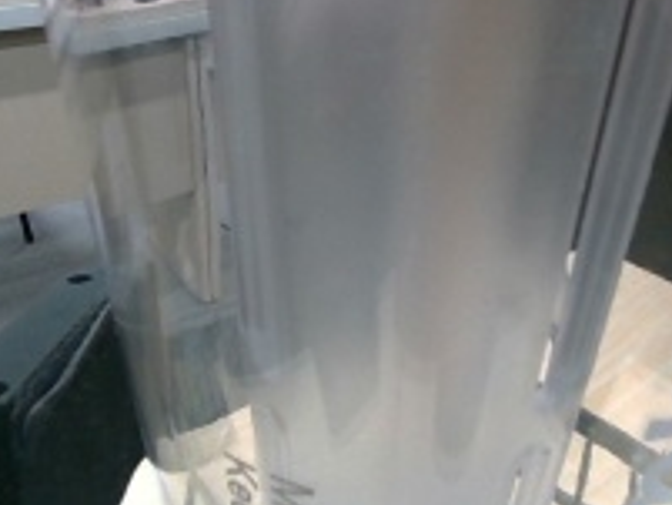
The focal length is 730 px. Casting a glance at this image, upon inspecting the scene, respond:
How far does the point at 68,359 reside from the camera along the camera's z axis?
0.076m

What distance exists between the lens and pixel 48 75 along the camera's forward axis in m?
1.459

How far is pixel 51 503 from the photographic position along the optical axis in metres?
0.073

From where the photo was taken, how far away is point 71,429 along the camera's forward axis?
0.075m

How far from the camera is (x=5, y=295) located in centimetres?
187.5

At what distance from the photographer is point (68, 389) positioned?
7.5 centimetres

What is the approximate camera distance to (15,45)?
1.397 meters
